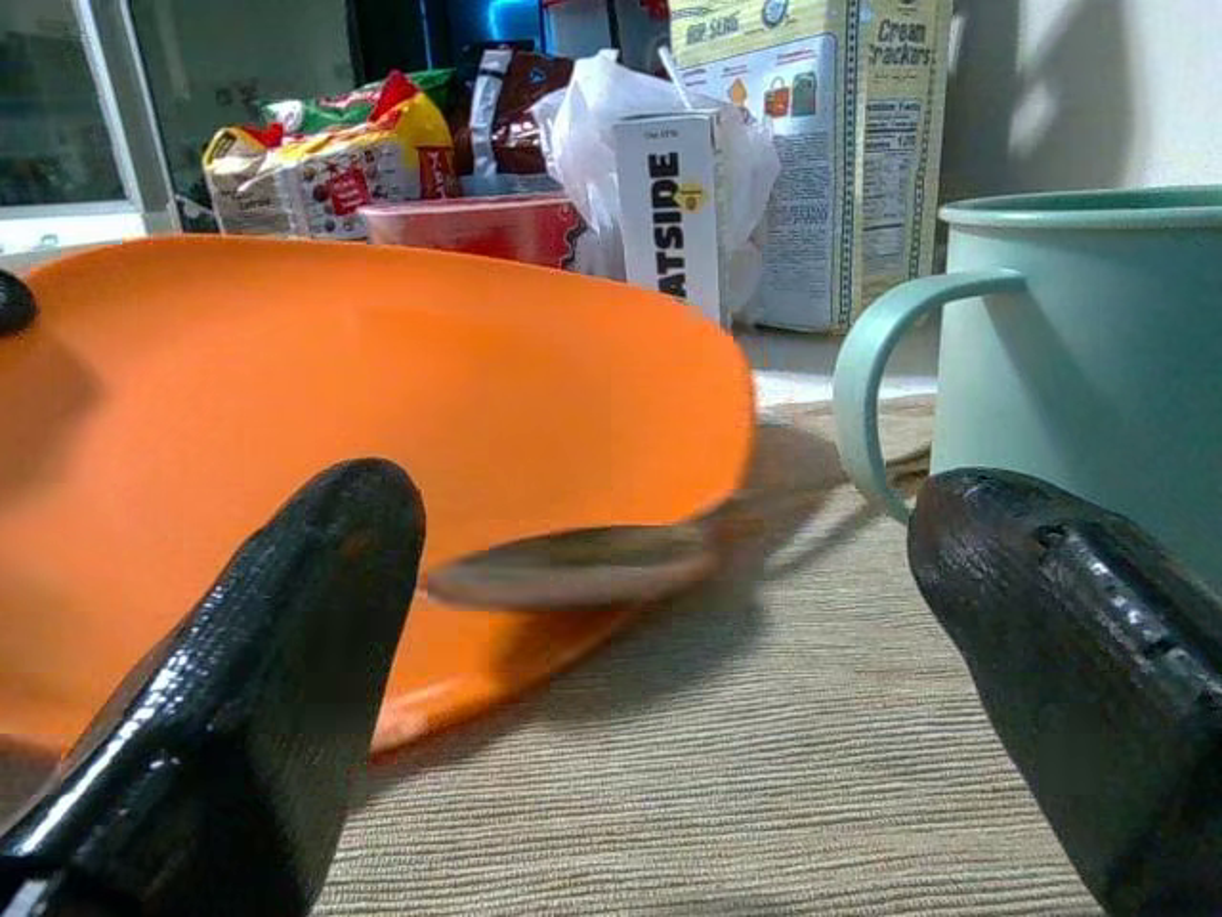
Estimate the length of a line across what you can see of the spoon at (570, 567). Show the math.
Physical size: about 1.5 cm
Edges: (567, 532), (575, 608)
Apparent size = sqrt((575 - 567)^2 + (608 - 532)^2) = 76 px
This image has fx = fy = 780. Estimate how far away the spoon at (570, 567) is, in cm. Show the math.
Distance from the camera = focal length * physical size / apparent size = 780 * 1.5 / 76 = 15.4 cm
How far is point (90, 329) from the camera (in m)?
0.235
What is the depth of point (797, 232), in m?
0.393
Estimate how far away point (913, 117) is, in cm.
37.9
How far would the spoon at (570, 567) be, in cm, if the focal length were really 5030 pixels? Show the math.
Distance from the camera = focal length * physical size / apparent size = 5030 * 1.5 / 76 = 99.3 cm
